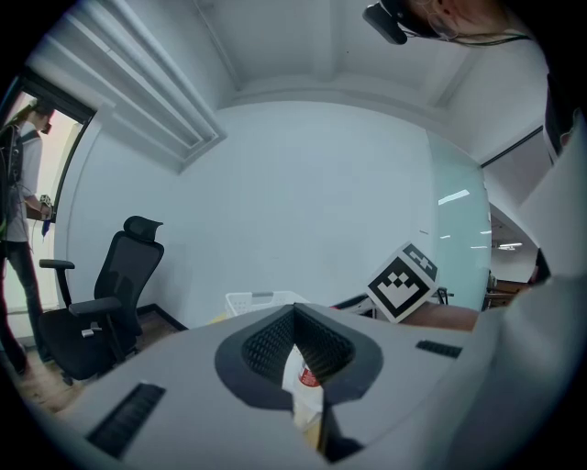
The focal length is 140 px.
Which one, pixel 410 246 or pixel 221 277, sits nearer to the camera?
pixel 410 246

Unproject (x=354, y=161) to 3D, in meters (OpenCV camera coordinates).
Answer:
(0.470, -0.575, 0.944)

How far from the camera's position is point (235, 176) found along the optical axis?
106.6 cm

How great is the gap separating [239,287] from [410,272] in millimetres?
1055

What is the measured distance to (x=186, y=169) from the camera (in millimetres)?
1175

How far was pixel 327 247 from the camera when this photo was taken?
911 mm

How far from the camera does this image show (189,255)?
3.466ft

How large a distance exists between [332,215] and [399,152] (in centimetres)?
83.8

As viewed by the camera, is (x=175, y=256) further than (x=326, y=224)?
Yes

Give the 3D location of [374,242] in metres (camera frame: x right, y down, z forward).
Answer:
(0.556, 0.050, 0.870)

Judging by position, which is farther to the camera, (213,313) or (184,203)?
(184,203)

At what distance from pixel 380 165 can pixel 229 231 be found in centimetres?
128.3

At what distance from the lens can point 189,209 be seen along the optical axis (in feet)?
3.625

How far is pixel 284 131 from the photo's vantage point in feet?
3.454

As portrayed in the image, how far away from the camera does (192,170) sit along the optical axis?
1159mm

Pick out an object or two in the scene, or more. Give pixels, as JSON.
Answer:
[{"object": "small white packet", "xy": [304, 392]}]

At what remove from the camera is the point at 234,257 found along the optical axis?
39.13 inches

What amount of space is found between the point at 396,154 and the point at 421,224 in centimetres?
60.4
